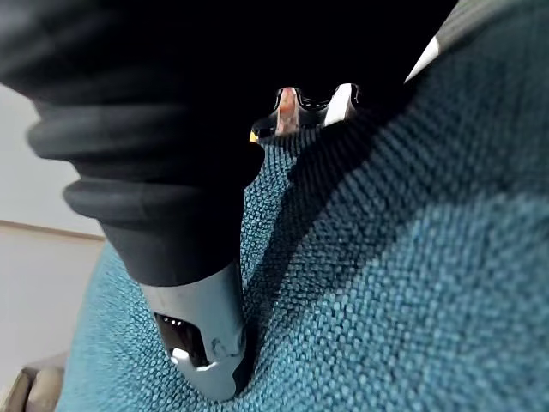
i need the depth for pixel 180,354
2.7 inches
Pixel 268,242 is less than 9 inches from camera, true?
Yes
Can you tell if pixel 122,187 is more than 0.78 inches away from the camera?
Yes
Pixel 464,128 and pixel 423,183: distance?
0.7 inches
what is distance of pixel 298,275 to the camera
3.1 inches
